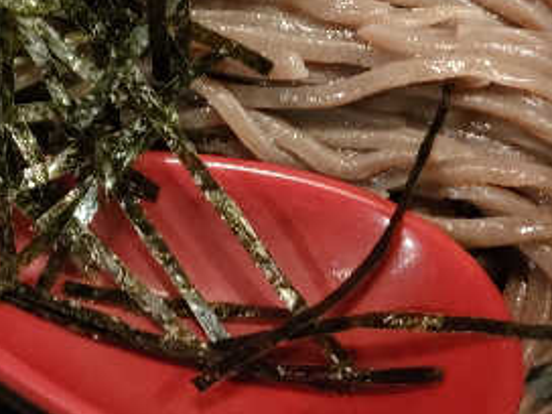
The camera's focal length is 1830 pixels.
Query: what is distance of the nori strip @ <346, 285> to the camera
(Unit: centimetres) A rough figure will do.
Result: 22
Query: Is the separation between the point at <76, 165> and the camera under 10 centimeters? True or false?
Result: false
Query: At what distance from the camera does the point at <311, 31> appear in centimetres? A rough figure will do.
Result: 25
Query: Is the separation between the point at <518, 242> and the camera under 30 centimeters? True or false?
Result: true
